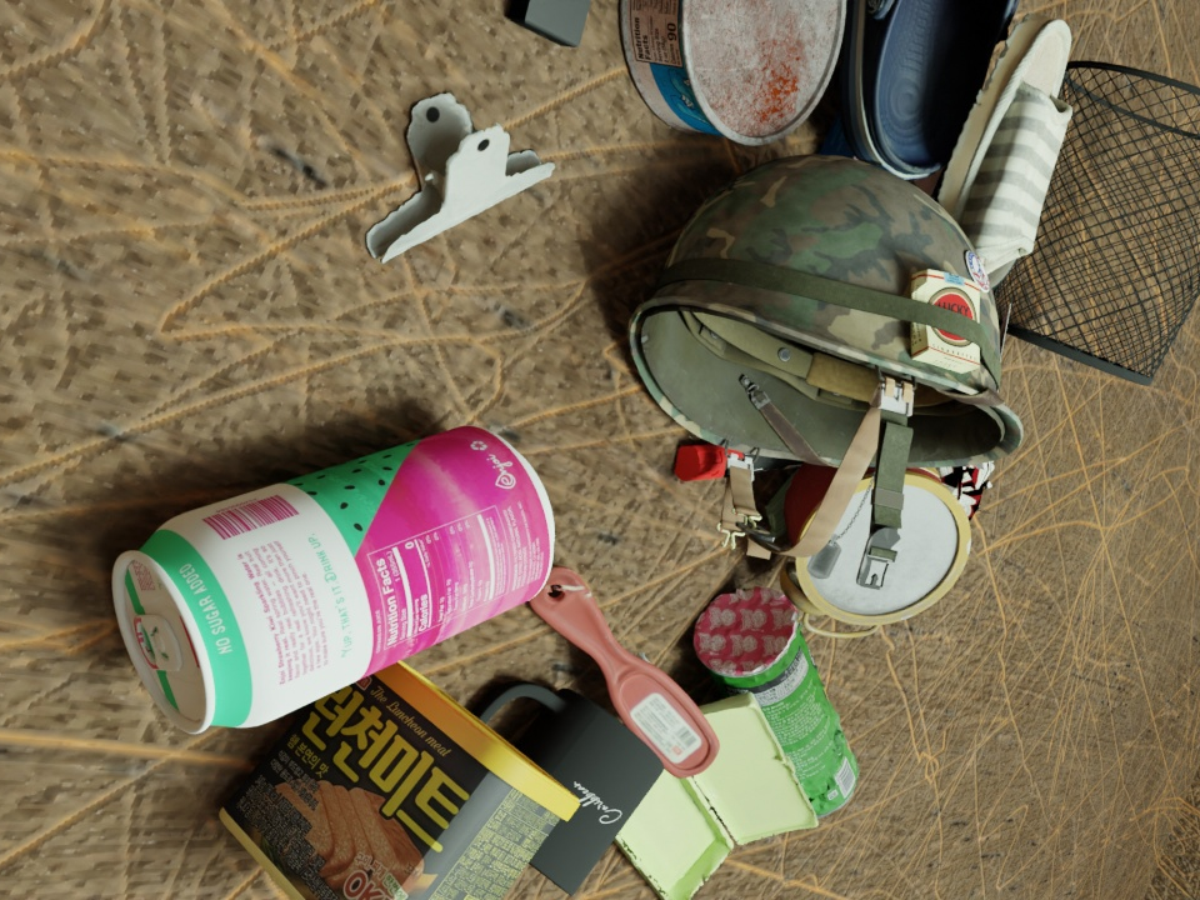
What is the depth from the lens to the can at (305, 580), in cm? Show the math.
Edge pixels: (130, 655), (544, 491)
Actual span parallel to the image plane ≈ 19.0 cm
Span in the image = sqrt((544 - 130)^2 + (655 - 491)^2) = 445 px
Focal length ≈ 1150 px
Distance = focal length * actual span / span in the image = 1150 * 19.0 / 445 = 49.1 cm
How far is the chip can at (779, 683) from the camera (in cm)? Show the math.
Edge pixels: (715, 597), (856, 785)
Actual span parallel to the image plane ≈ 17.2 cm
Span in the image = sqrt((856 - 715)^2 + (785 - 597)^2) = 235 px
Distance = focal length * actual span / span in the image = 1150 * 17.2 / 235 = 84.2 cm
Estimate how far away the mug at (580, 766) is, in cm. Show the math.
Edge pixels: (480, 708), (630, 816)
Actual span parallel to the image plane ≈ 10.5 cm
Span in the image = sqrt((630 - 480)^2 + (816 - 708)^2) = 185 px
Distance = focal length * actual span / span in the image = 1150 * 10.5 / 185 = 65.3 cm
